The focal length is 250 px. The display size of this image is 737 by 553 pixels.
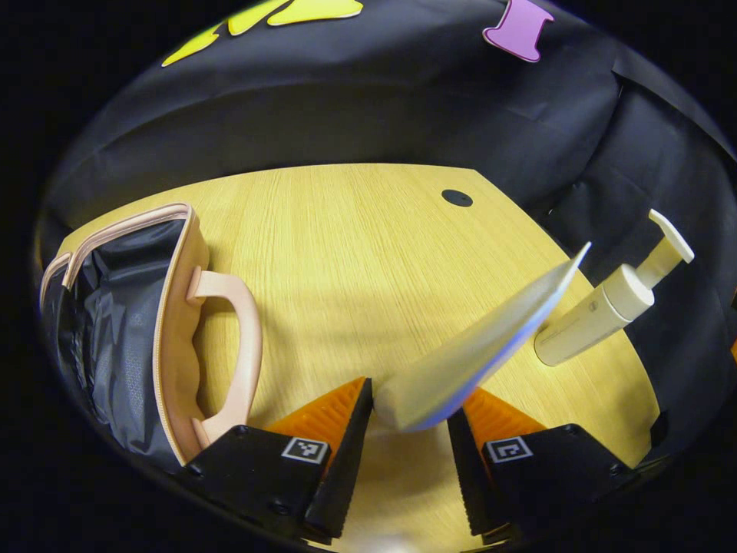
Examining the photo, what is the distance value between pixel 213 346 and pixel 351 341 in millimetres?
127

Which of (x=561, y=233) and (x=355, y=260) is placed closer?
(x=355, y=260)

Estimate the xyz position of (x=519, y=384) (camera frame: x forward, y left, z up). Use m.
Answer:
(0.174, -0.136, -0.117)

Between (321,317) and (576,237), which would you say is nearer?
(321,317)

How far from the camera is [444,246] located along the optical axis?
28.0 centimetres

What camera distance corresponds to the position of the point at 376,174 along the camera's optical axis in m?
0.385

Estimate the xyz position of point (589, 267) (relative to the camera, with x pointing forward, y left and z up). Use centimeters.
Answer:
(54.3, -70.0, 3.6)

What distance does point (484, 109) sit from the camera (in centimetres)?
32.2

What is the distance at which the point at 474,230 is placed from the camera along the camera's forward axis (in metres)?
0.311

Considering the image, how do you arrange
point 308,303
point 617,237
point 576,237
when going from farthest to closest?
point 576,237, point 617,237, point 308,303

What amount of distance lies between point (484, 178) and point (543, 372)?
44.8 centimetres

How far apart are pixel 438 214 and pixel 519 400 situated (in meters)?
0.284

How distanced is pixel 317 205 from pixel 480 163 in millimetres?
383

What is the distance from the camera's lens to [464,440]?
0.248 feet

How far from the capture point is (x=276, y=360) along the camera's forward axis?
17.5cm

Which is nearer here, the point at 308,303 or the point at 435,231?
the point at 308,303

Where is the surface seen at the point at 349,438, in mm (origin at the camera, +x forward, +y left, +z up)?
(82, 12, -77)

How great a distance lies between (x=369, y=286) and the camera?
0.755 feet

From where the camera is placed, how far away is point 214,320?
0.191 metres

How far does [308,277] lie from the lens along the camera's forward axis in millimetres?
230

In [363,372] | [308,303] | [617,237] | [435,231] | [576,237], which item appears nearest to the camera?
[363,372]

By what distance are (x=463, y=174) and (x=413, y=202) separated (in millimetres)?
199

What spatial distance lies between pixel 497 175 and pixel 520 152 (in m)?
0.093
